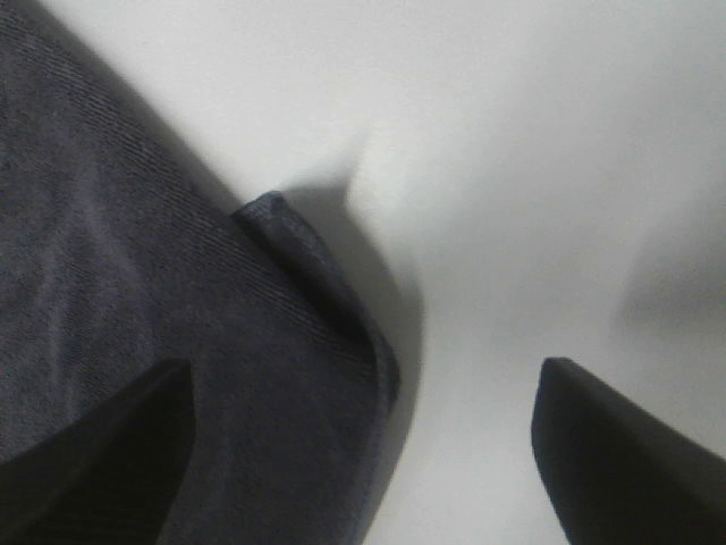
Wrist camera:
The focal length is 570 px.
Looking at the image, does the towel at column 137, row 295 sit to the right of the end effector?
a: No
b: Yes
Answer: a
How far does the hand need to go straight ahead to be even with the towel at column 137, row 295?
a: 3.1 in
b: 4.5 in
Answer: a
